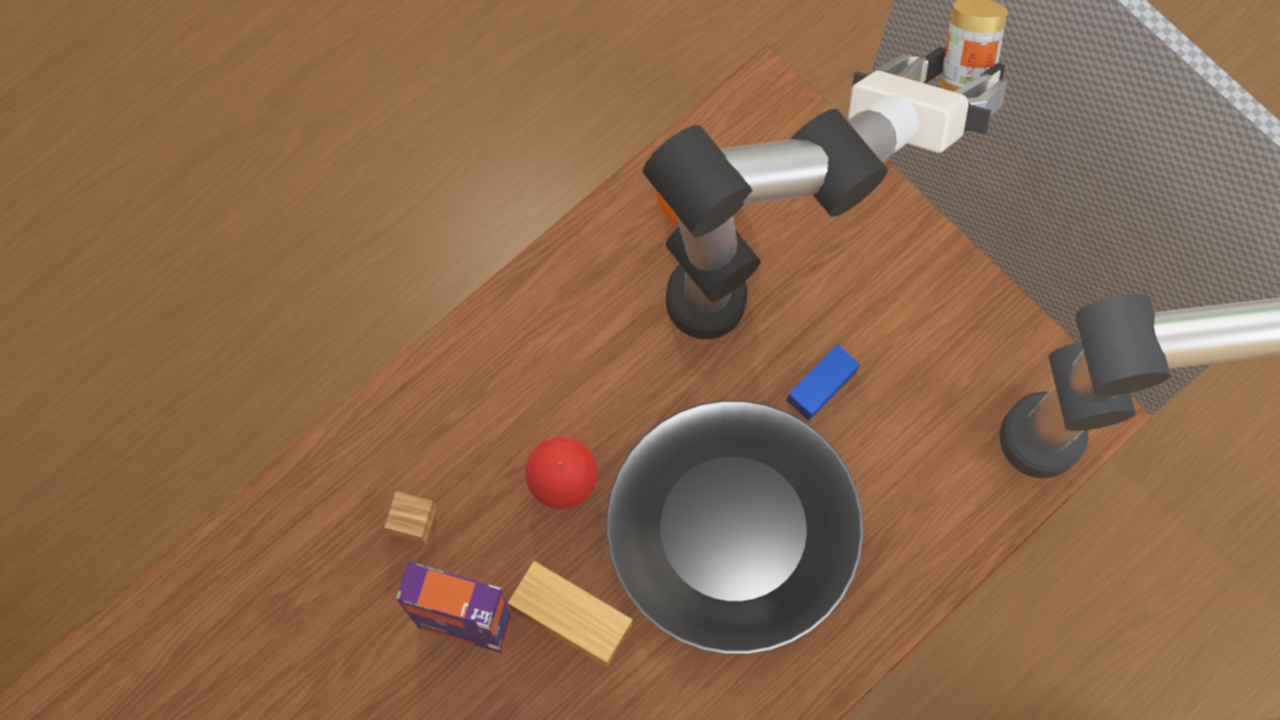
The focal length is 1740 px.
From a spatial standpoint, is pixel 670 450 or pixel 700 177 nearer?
pixel 700 177

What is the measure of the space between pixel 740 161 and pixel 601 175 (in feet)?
4.207

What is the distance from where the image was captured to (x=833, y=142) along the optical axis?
54.82 inches

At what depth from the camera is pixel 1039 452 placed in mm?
1638

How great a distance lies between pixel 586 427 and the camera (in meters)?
1.675

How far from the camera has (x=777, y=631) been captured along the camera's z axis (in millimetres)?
1604

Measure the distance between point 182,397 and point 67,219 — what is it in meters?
0.335

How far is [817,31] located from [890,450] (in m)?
1.194

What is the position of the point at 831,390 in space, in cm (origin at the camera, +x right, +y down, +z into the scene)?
(18.3, 2.9, 166.2)

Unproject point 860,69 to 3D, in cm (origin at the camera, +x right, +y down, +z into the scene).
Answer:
(34.0, -44.8, 268.8)

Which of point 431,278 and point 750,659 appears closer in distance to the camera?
point 750,659

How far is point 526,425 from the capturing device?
5.496 feet

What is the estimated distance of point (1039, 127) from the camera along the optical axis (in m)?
1.999

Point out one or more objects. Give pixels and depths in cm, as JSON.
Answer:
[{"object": "cube", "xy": [410, 517], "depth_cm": 161.2}]

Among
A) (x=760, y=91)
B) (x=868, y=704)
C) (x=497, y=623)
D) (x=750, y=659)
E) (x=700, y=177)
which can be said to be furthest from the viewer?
(x=868, y=704)

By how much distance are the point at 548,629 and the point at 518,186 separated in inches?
45.29

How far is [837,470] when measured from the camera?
1646 mm

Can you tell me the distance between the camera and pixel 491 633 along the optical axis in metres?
1.483
